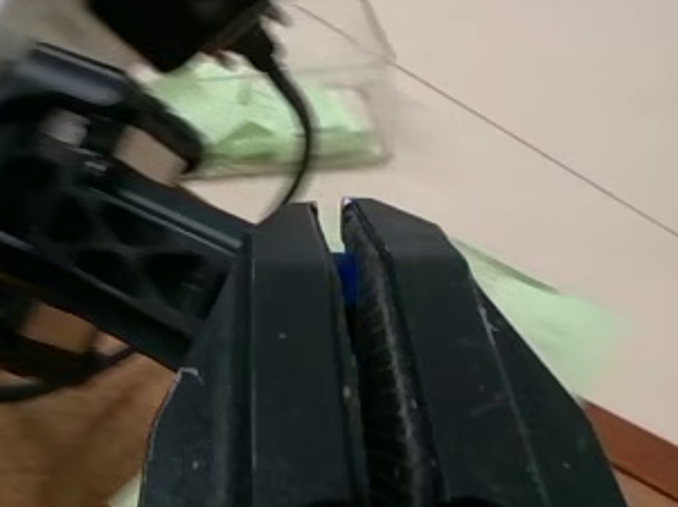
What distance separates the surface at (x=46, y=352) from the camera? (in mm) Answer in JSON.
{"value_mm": 177}
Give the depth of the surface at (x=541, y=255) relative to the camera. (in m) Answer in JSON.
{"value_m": 0.369}
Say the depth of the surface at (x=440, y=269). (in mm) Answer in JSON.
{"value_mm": 81}
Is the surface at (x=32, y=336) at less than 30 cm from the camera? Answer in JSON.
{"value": true}
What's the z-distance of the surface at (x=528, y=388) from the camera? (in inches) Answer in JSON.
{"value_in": 2.8}
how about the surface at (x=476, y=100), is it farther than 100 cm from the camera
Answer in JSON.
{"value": false}
